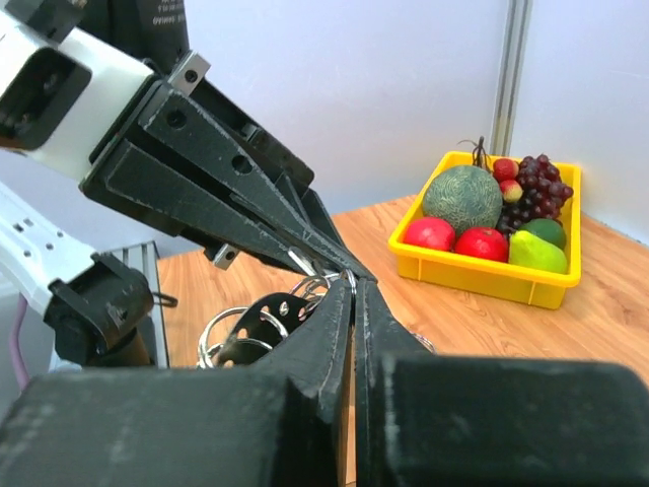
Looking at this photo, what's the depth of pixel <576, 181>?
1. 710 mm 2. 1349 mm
1.
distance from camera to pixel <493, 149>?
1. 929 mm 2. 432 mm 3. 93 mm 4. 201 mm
1.
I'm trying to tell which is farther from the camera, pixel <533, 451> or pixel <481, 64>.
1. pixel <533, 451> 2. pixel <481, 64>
2.
